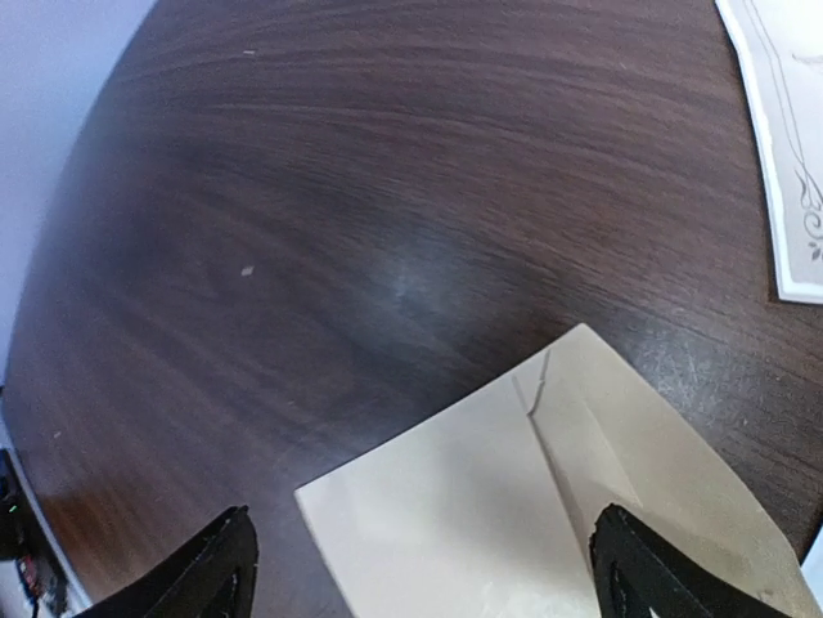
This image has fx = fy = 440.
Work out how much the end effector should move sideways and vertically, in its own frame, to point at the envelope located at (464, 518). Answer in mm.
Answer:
Right by 13 mm, then down by 27 mm.
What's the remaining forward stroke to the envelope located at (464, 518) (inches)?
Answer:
1 in.
